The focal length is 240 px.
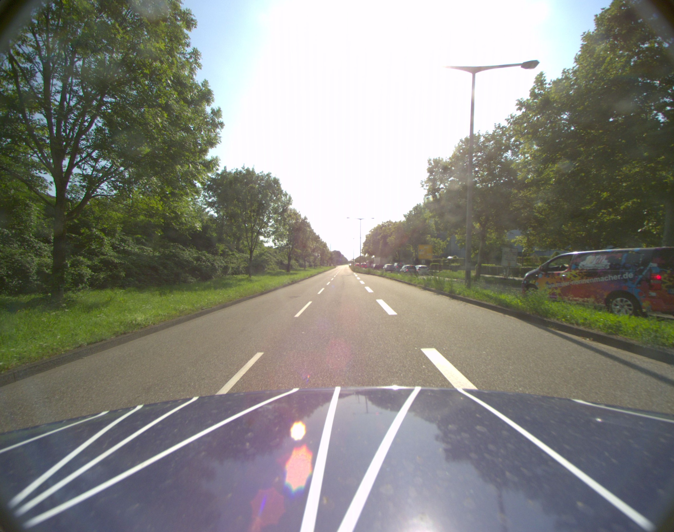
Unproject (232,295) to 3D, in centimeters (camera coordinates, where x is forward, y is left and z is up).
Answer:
(1130, 507, -129)

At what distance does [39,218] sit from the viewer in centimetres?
1073

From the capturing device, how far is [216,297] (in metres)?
11.1

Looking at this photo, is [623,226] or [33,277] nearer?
[33,277]

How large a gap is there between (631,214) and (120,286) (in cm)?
3452

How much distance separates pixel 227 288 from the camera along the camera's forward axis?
45.2ft

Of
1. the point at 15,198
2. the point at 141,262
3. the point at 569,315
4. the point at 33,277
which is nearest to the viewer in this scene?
the point at 569,315

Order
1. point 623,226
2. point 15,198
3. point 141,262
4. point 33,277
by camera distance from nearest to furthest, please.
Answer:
point 33,277, point 15,198, point 141,262, point 623,226

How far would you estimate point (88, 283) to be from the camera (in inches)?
397

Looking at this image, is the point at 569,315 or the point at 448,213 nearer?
the point at 569,315

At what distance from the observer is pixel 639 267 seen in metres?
5.88

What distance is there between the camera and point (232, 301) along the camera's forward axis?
33.7 feet

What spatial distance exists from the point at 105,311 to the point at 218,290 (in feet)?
19.0

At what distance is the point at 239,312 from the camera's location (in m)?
8.74

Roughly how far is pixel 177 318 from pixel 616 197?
820 inches

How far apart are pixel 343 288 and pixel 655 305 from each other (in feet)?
43.8

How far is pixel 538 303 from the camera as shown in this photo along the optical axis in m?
5.75

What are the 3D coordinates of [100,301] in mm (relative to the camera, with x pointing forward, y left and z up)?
(8257, 8307, -1148)

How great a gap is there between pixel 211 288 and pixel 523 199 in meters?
26.5

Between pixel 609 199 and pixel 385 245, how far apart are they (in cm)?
5268

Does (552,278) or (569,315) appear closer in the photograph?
(569,315)

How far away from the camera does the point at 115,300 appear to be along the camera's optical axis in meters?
8.70

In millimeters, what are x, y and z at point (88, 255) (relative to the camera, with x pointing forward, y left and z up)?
(12077, 12729, 677)
